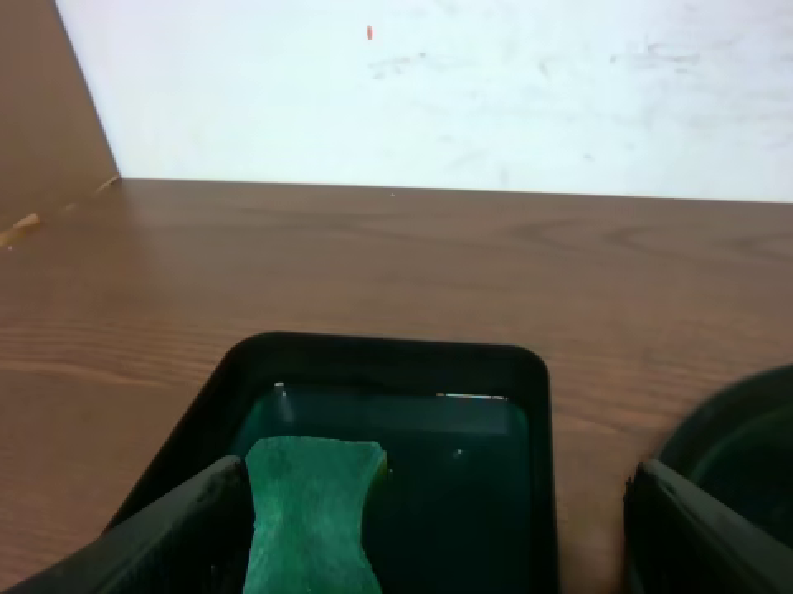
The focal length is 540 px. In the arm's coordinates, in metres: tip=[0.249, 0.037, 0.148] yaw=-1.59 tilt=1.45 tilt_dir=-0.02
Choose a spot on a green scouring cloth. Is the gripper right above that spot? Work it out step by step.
Green scouring cloth: pixel (313, 476)
Going straight down, the gripper lands: below the picture
Offset right in the picture ≈ -0.062 m
Offset up in the picture ≈ 0.106 m
Picture right, in the arm's axes = (cos(yaw), sin(yaw)) = (cos(-1.59), sin(-1.59)) = (-0.019, -1.000)
Picture up, in the arm's axes = (-sin(yaw), cos(yaw)) = (1.000, -0.019)
Move = offset right · picture right + offset up · picture up = -0.062 · (-0.019, -1.000) + 0.106 · (1.000, -0.019) = (0.107, 0.060) m
Goal = tip + move = (0.249, 0.037) + (0.107, 0.060) = (0.356, 0.097) m
Distance to move = √(0.107² + 0.060²) = 0.123 m
Lined up (within 0.02 m)? 0.123 ≥ 0.02, so no
